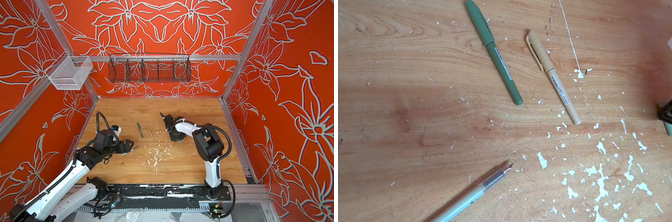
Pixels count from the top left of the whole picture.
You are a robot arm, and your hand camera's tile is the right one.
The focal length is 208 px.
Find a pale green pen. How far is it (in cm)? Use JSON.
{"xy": [453, 208], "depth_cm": 21.1}
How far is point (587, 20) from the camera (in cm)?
34.3
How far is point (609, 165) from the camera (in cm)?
29.9
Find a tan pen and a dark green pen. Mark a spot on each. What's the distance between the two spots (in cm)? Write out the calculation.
Tan pen: pixel (552, 76), depth ≈ 28.7 cm
Dark green pen: pixel (493, 51), depth ≈ 26.3 cm
Offset across the image ≈ 8.3 cm
Depth offset = 28.7 - 26.3 = 2.4 cm
Distance = √(offset across the image² + depth offset²) = √(8.3² + 2.4²) = 8.6 cm
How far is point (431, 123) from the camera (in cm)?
23.0
